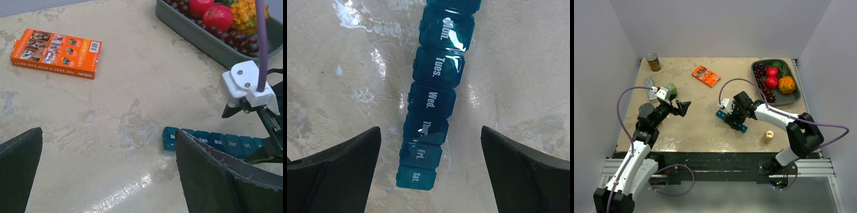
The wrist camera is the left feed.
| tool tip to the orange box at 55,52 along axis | 31.0 centimeters |
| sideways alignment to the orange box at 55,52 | 12.6 centimeters left |
